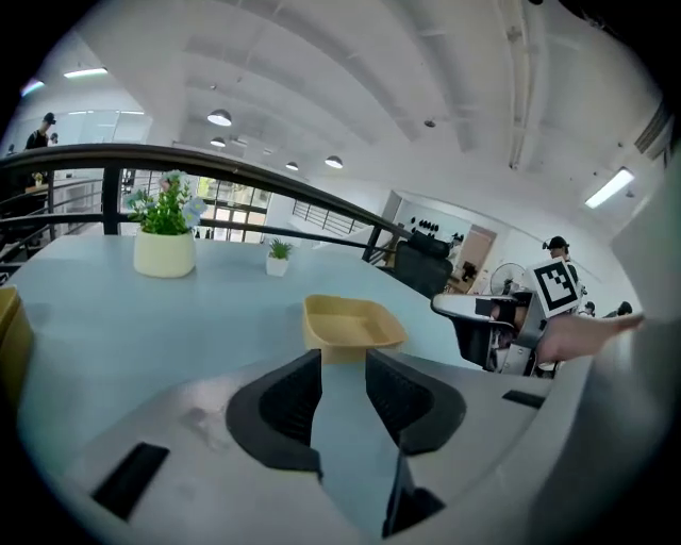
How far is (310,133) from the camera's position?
406.3cm

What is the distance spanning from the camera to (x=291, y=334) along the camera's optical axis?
0.731 feet

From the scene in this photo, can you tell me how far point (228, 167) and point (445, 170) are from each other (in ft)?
14.573

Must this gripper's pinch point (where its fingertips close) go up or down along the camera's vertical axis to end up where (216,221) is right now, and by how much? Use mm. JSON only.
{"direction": "up", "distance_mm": 242}

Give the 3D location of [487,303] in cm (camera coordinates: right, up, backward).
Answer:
(16.6, -3.8, -14.9)

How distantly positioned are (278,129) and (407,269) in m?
5.642

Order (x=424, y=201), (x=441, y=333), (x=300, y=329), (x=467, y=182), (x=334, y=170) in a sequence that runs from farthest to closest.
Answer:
(x=334, y=170) → (x=424, y=201) → (x=467, y=182) → (x=441, y=333) → (x=300, y=329)

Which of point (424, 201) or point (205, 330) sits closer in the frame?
point (205, 330)

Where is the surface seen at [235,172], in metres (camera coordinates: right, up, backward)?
(-0.376, 0.341, -0.444)

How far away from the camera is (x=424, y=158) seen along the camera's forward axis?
11.094 ft

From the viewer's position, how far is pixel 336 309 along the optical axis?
0.291 m

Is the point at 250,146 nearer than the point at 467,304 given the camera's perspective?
No

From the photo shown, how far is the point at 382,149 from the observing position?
13.131ft

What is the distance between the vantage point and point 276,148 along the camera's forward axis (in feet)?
14.946

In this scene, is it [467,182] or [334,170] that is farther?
[334,170]

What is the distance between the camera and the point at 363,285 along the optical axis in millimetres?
510

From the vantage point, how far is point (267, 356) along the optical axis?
175 mm

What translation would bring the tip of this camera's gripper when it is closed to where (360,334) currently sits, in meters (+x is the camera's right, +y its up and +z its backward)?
(0.019, -0.057, -0.159)

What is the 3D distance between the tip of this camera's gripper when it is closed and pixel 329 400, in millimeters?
101

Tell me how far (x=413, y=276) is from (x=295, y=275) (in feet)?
3.456

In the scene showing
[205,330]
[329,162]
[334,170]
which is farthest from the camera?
[334,170]

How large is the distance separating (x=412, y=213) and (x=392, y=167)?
1.836 metres

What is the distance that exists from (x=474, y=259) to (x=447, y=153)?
316.2 centimetres

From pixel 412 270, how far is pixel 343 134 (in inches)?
189.64

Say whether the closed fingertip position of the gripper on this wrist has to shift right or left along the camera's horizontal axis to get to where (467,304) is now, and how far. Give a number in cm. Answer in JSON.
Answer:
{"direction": "right", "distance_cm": 14.1}

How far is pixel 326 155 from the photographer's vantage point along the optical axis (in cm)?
491.5

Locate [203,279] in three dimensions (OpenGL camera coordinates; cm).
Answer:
(-26.5, -1.5, -24.7)
